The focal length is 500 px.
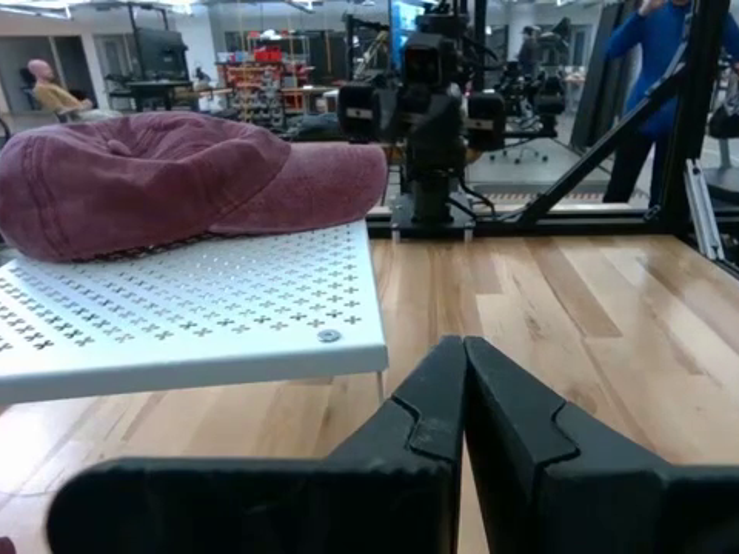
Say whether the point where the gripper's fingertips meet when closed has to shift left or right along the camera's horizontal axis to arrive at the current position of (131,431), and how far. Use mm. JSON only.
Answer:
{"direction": "left", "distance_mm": 192}

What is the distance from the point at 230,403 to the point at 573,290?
371 mm

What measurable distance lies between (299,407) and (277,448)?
41mm

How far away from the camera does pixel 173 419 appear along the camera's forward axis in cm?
38.3

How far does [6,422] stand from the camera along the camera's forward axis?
0.40 meters

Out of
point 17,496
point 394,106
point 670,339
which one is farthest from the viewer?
point 394,106

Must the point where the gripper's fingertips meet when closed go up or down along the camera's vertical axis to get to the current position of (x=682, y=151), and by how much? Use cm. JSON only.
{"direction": "up", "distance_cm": 20.0}

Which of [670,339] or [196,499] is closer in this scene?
[196,499]

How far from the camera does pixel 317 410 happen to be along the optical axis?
378mm

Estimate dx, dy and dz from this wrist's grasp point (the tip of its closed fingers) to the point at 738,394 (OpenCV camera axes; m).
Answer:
(0.261, 0.070, 0.245)

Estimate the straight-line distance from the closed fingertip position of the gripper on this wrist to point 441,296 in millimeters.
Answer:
434

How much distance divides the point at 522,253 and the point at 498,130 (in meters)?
0.18

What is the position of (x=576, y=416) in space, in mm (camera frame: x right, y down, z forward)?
(29, 20, 68)

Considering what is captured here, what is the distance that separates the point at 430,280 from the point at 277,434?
28.1 centimetres

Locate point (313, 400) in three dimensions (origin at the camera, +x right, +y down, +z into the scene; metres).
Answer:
(-0.042, 0.095, 0.389)

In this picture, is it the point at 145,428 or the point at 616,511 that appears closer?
the point at 616,511

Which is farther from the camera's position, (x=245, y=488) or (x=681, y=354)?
(x=681, y=354)

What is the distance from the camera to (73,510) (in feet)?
0.12

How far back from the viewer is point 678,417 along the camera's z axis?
0.34 m

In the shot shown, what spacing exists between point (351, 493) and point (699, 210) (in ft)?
2.48

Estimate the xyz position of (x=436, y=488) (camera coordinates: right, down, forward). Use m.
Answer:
(0.005, 0.015, 0.035)

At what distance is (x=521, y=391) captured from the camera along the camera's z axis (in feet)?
0.25

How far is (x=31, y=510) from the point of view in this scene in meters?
0.32

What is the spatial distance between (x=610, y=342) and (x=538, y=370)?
0.09 m

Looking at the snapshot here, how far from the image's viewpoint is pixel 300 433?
357 mm

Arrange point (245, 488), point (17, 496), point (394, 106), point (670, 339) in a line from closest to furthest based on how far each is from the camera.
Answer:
point (245, 488) < point (17, 496) < point (670, 339) < point (394, 106)

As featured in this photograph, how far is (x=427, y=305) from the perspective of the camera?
519 mm
